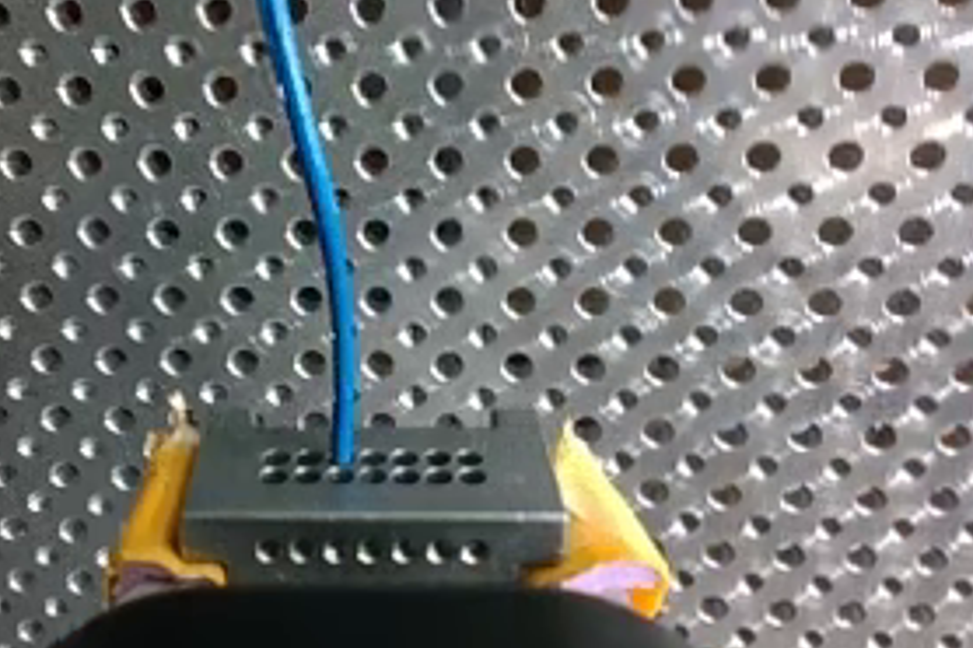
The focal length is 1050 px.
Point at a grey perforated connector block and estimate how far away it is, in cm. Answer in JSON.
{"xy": [439, 513], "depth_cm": 12.0}
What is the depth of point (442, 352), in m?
0.302
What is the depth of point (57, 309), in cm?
31.0
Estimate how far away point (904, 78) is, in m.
0.260
